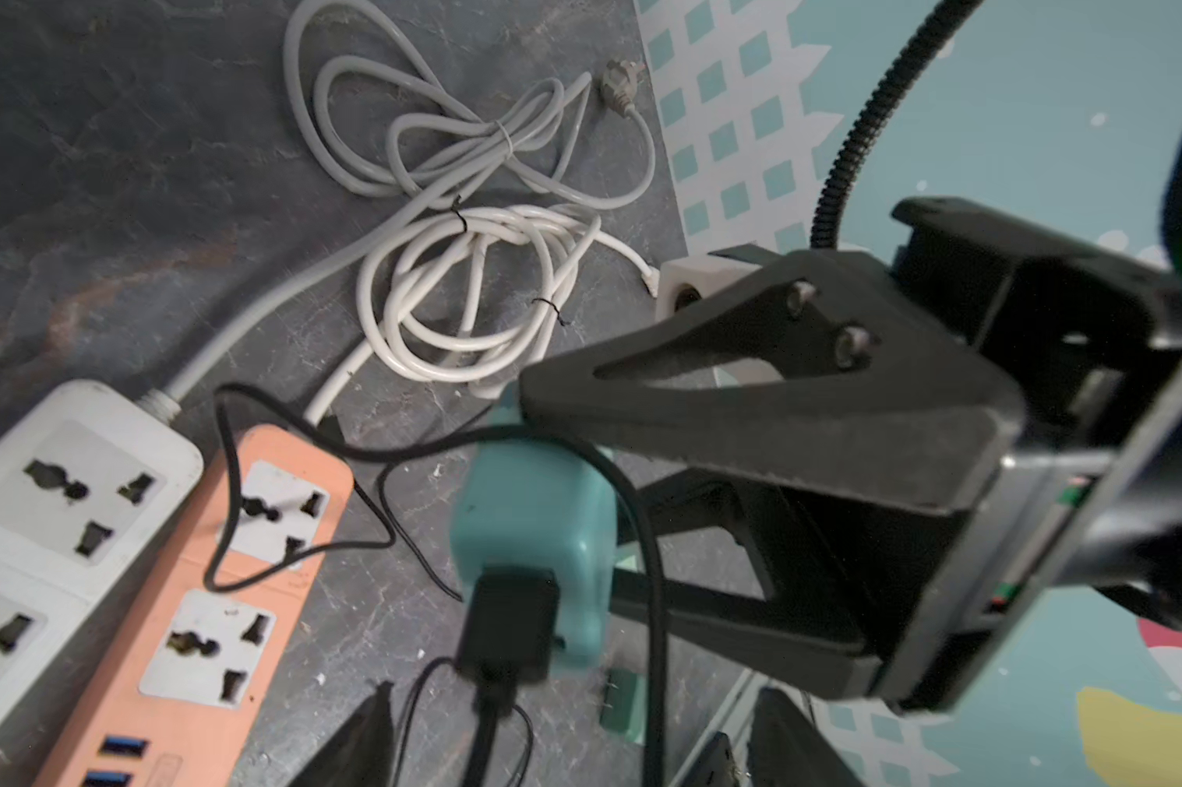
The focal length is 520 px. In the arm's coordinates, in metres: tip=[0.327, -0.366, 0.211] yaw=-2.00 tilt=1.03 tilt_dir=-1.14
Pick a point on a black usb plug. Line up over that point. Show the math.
Black usb plug: pixel (506, 630)
Spot straight below the gripper: (261, 648)
Gap right in the picture: about -0.023 m, ignoring height (the point only appears right of the landing spot because of the viewpoint)
Gap up in the picture: about 0.018 m
Picture right, in the arm's axes = (cos(yaw), sin(yaw)) = (cos(-2.00), sin(-2.00)) = (-0.416, -0.909)
Picture up, in the arm's axes = (-sin(yaw), cos(yaw)) = (0.909, -0.416)
Move = gap right * picture right + gap up * picture up = -0.023 * (-0.416, -0.909) + 0.018 * (0.909, -0.416) = (0.026, 0.013) m
New position = tip + move = (0.327, -0.366) + (0.026, 0.013) = (0.353, -0.353) m
Distance to move = sqrt(0.026^2 + 0.013^2) = 0.029 m
Lined up before the move (within 0.02 m)? 0.029 >= 0.02, so no
